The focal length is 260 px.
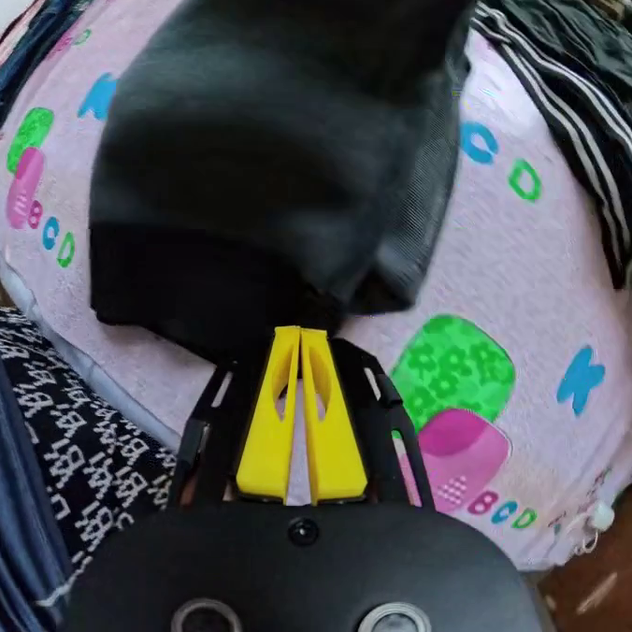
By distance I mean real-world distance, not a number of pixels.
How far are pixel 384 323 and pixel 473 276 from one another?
0.11m

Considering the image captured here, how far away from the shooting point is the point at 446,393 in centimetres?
27.6

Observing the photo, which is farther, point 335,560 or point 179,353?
point 179,353

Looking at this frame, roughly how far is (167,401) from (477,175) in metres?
0.45

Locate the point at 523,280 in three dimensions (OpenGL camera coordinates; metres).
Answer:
(0.241, 0.043, -0.251)

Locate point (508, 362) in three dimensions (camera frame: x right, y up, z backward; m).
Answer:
(0.234, -0.053, -0.268)

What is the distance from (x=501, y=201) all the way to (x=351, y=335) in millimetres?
229

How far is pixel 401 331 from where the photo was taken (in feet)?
0.89

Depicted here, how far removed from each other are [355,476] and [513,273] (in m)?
0.30

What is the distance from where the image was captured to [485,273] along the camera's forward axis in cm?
25.4

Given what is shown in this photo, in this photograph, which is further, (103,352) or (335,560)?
(103,352)

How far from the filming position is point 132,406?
0.30 meters

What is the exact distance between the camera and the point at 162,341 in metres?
0.28

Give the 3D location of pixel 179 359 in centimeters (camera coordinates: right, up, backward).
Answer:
(-16.0, -5.1, -28.0)

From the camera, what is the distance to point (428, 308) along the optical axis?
0.869 ft

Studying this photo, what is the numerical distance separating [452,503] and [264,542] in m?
0.40

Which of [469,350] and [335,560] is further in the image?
[469,350]

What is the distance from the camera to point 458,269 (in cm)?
25.6

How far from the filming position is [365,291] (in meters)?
0.21

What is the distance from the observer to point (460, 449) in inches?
11.21

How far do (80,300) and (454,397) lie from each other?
510 mm
